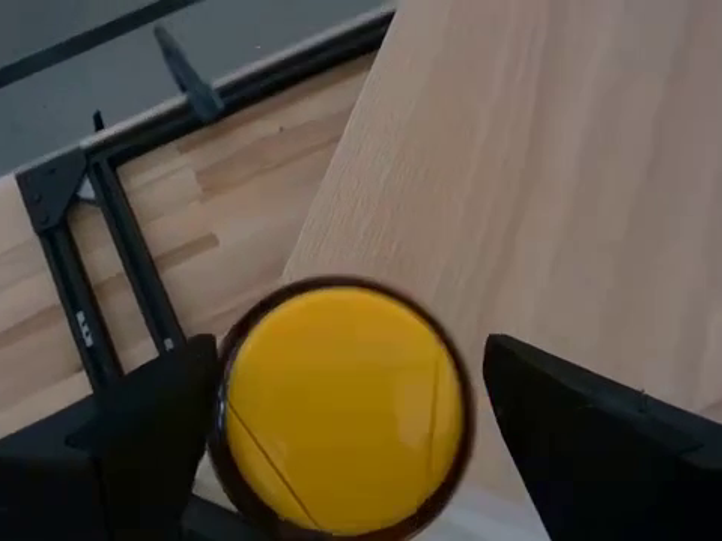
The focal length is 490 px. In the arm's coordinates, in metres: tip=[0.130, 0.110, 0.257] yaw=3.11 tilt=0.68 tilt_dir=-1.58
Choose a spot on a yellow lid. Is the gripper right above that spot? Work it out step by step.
Yellow lid: pixel (346, 406)
Spot straight below the gripper: (356, 359)
Error right in the image ≈ -0.004 m
Error up in the image ≈ -0.011 m
Image right, in the arm's axes = (cos(yaw), sin(yaw)) = (cos(3.11), sin(3.11)) = (-1.000, 0.032)
Image up, in the arm's axes = (-sin(yaw), cos(yaw)) = (-0.032, -1.000)
Move = error right × image right + error up × image up = -0.004 × (-1.000, 0.032) + (-0.011) × (-0.032, -1.000) = (0.004, 0.011) m
New position = tip + move = (0.130, 0.110) + (0.004, 0.011) = (0.134, 0.121) m
Length of the move = √(0.004² + 0.011²) = 0.012 m
Lined up (within 0.02 m)? 0.012 < 0.02, so yes
